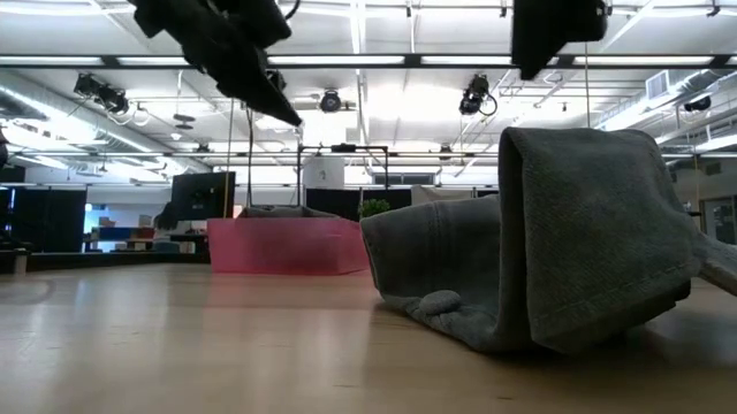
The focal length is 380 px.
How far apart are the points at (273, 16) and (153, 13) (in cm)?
14.3
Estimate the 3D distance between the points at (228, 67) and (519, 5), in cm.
28.1
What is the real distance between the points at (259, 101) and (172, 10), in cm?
14.5
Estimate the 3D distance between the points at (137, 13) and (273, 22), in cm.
15.2
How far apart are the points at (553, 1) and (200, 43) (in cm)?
29.7
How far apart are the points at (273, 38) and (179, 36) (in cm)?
10.5
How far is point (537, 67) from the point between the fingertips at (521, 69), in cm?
1.5
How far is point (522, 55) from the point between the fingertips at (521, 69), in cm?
1.7
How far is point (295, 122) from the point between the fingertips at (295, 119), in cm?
1.7
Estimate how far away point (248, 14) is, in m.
0.416
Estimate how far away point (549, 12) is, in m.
0.261
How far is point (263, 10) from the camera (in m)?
0.415
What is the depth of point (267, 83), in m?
0.407
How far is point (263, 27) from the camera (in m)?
0.424
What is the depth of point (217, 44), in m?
0.354
